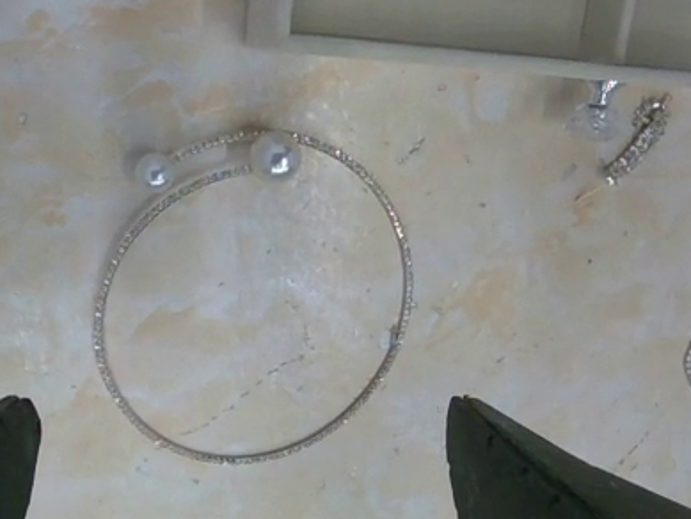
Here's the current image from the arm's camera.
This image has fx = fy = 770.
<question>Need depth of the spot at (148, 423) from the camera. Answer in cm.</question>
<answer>24.6 cm</answer>
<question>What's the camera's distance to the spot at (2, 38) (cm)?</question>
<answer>19.9 cm</answer>
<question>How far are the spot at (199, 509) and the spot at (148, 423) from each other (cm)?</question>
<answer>4.0 cm</answer>
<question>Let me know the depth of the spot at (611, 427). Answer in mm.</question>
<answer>327 mm</answer>
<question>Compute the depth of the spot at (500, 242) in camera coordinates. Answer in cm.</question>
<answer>28.0 cm</answer>
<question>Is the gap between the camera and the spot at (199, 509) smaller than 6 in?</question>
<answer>no</answer>
